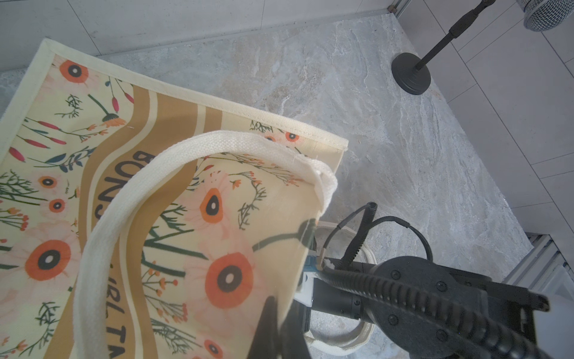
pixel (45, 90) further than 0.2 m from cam Yes.
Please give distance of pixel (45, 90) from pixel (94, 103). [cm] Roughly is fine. 6 cm.
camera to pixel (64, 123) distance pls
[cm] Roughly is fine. 26 cm.
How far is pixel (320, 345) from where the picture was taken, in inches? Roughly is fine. 12 in.
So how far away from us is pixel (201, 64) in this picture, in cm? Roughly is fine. 38 cm.
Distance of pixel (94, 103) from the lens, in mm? 262 mm.
